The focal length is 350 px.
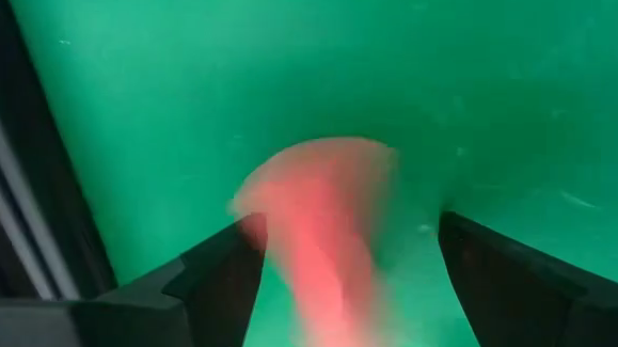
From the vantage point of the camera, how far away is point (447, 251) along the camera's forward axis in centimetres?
10.1

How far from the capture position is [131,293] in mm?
62

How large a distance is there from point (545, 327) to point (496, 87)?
5.7 centimetres

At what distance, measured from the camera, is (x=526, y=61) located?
8.3 centimetres

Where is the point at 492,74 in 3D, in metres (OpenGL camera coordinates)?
(0.047, 0.025, -0.086)

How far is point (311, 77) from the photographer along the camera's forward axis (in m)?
0.096

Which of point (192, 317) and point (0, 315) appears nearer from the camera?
point (0, 315)

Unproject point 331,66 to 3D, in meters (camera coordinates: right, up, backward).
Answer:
(0.006, 0.029, -0.094)

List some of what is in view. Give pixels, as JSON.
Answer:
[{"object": "salmon-red block", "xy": [297, 207]}]

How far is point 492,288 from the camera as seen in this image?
0.077m

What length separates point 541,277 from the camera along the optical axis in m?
0.063

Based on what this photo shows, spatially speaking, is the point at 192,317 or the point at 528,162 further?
the point at 528,162

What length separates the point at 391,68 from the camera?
90mm

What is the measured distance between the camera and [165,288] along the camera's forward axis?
0.209 ft

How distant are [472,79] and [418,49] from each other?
0.016 m

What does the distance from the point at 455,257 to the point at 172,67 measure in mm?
100

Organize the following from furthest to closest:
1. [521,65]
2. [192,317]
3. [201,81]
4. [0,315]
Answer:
[201,81], [521,65], [192,317], [0,315]
